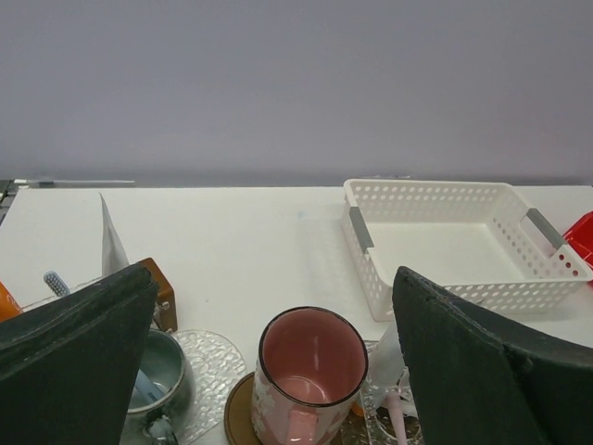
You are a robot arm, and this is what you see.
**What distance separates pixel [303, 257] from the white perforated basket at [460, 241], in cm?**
Straight line: 27.0 cm.

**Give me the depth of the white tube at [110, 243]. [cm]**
The camera is 34.7 cm from the white tube at [110, 243].

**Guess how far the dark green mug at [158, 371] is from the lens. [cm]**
About 37.5 cm.

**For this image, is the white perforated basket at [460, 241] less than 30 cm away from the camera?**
no

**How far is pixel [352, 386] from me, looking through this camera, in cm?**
Approximately 32.2 cm.

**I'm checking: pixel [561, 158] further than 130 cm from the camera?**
no

